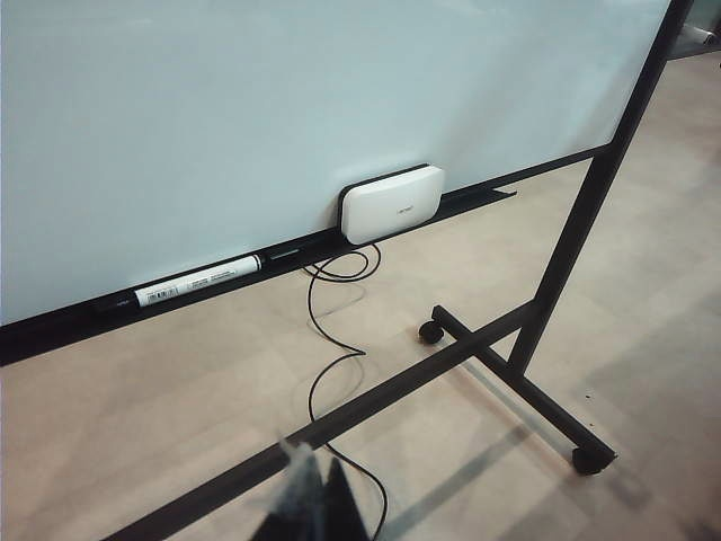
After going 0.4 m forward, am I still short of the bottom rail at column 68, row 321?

no

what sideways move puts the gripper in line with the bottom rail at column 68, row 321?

My estimate is 0.219 m left.

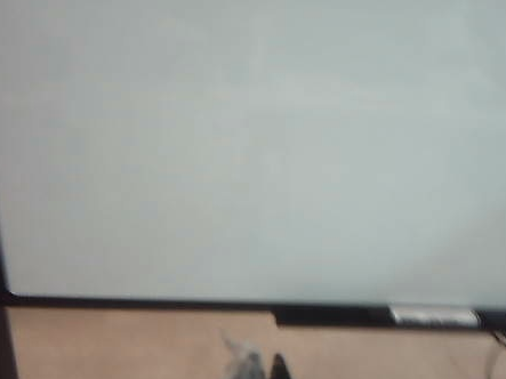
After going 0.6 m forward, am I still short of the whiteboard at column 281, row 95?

no

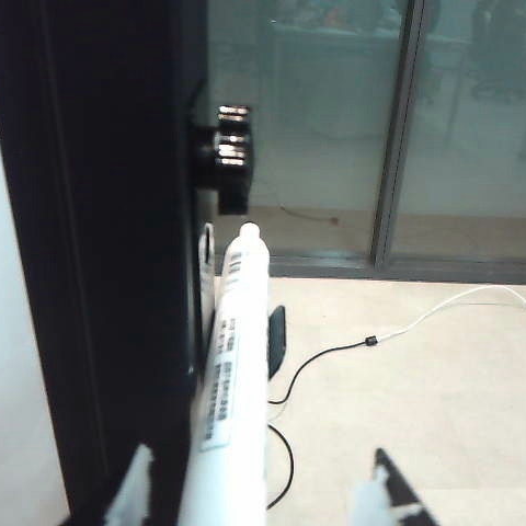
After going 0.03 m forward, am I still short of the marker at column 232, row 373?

no

